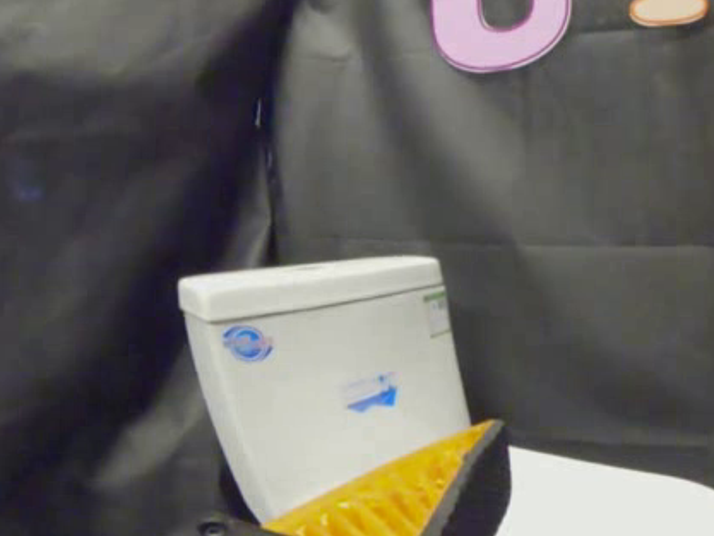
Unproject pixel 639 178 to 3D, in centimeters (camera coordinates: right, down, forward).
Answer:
(39.5, -14.6, 70.9)

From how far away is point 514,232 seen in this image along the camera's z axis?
84.9 centimetres

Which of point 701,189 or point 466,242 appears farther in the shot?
point 466,242

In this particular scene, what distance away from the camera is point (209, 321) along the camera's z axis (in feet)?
1.87

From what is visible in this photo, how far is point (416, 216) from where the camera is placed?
973mm

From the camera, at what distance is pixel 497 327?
2.927 ft

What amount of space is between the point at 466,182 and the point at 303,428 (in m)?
0.52

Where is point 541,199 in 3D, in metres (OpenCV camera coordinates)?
(0.280, -0.120, 0.814)

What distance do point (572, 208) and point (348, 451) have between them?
50.8 cm

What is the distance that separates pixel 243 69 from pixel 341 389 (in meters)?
0.77

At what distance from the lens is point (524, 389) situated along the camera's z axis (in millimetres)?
880

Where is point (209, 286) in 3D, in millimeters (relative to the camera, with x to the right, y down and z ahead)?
(-161, 24, 582)

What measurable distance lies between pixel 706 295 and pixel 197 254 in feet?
2.88

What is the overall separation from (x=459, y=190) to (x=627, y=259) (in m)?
0.31

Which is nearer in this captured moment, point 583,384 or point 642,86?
point 642,86

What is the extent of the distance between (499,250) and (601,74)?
13.87 inches

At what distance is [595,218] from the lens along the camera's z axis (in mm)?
762

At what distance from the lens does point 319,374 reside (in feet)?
2.04

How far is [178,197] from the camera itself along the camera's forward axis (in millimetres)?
998

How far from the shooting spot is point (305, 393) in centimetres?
61.2

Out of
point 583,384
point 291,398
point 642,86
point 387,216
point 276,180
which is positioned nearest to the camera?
point 291,398

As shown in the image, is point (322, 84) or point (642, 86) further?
point (322, 84)

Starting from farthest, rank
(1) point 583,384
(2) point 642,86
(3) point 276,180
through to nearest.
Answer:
(3) point 276,180 > (1) point 583,384 > (2) point 642,86
